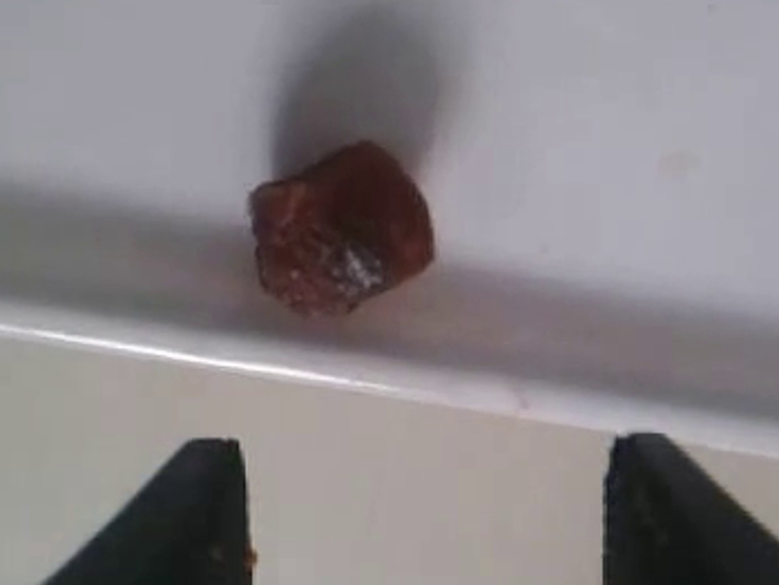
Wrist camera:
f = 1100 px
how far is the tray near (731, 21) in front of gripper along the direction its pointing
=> 2.3 inches
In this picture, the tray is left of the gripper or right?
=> right
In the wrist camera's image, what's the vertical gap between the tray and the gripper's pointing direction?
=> 1.7 inches up
